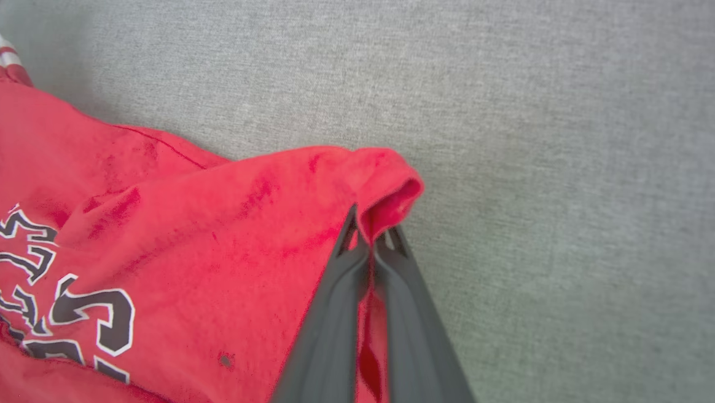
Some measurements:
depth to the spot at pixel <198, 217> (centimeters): 15
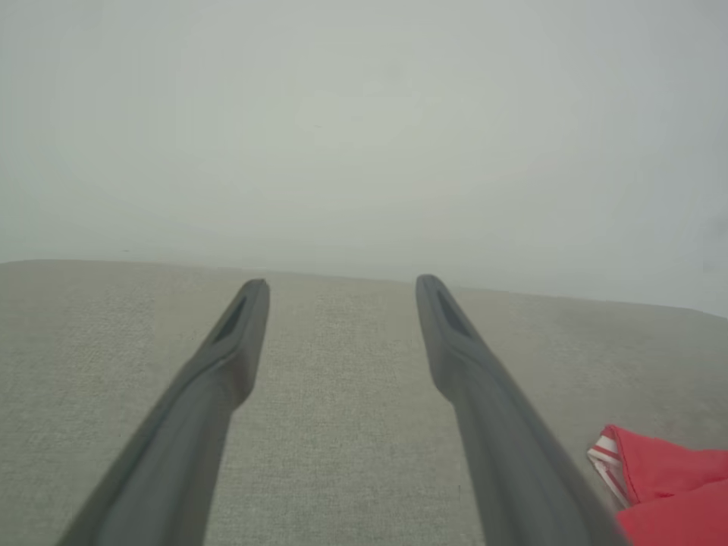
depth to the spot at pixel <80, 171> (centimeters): 54
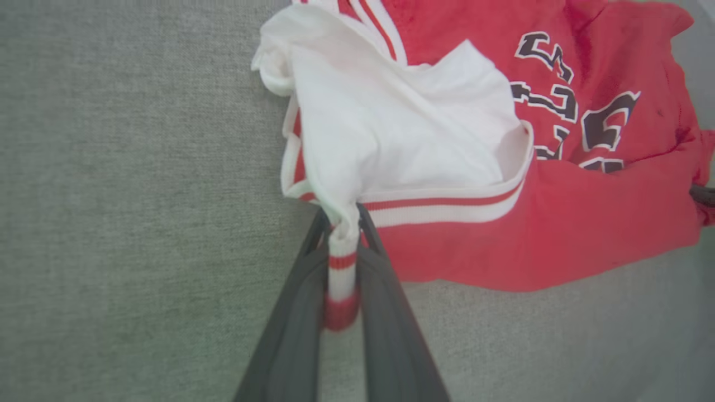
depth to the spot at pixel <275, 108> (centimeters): 13
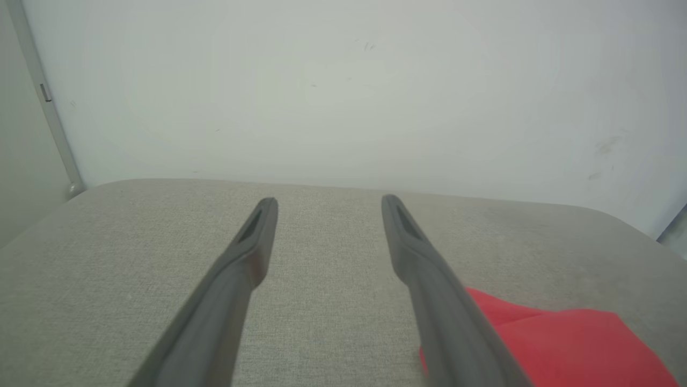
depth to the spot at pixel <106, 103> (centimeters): 56
